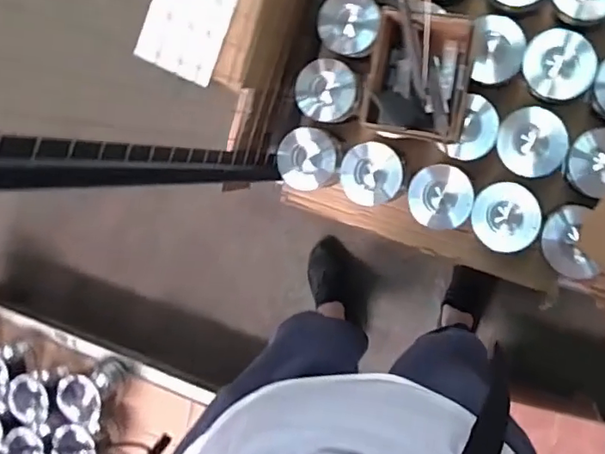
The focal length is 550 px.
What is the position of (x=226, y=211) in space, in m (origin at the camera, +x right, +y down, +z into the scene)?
(-0.189, -0.053, 1.485)

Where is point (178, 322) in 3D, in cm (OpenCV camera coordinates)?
(-31.7, 24.2, 156.6)

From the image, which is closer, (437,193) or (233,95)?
(437,193)

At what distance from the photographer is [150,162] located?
2.492ft

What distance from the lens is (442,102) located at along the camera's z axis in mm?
858

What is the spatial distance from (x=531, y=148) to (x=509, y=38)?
188 mm

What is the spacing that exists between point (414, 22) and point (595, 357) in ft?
2.598

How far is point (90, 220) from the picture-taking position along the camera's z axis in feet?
5.100

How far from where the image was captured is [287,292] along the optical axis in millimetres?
1470

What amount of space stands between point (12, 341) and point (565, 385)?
1.297 metres

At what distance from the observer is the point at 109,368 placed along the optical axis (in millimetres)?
1405

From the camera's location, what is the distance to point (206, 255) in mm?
1527

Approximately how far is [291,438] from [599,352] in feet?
2.995

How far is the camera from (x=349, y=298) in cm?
137.8

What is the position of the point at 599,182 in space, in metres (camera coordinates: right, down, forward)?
(0.476, -0.072, 0.812)

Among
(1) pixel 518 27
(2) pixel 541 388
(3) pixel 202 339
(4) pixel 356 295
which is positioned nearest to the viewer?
(1) pixel 518 27

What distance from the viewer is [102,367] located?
140.7 cm

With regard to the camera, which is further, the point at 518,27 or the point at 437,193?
the point at 437,193

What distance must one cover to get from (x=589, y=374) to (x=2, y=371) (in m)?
1.316

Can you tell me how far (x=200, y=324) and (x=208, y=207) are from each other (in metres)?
0.314

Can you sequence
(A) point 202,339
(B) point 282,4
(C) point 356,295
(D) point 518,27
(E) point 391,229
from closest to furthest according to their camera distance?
(D) point 518,27, (B) point 282,4, (E) point 391,229, (C) point 356,295, (A) point 202,339

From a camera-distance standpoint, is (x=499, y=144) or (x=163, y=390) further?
(x=163, y=390)

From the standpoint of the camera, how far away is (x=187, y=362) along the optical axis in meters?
1.550
